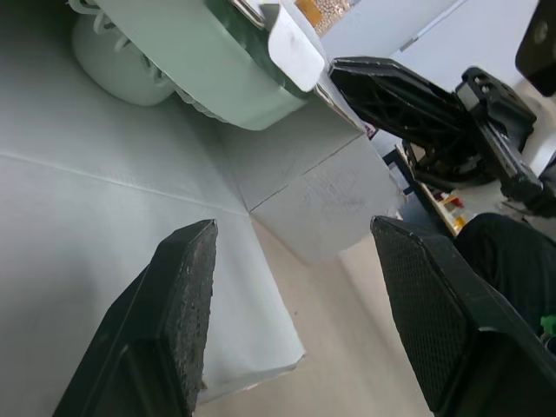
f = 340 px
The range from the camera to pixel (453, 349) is 2.4 in.
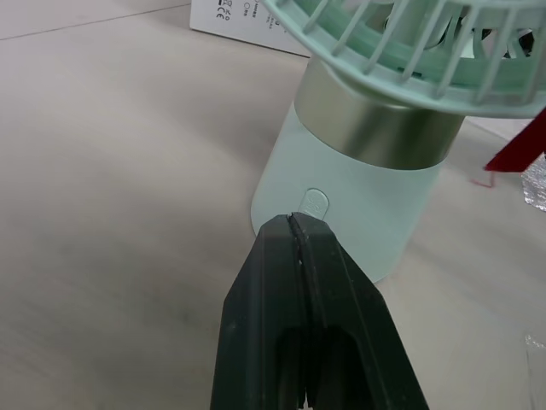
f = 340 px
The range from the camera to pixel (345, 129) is 4.6 in.
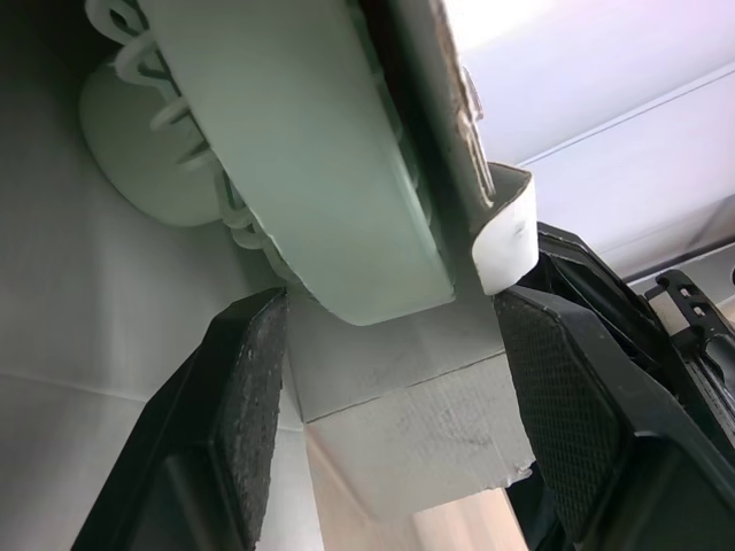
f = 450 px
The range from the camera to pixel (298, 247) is 2.9 in.
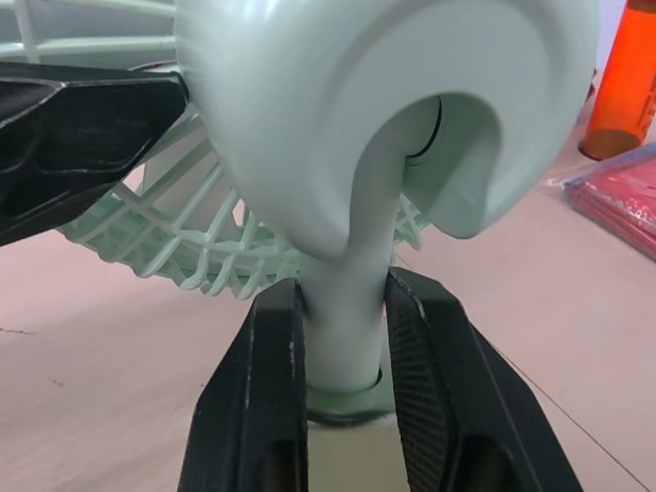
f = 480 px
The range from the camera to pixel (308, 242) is 2.5 in.
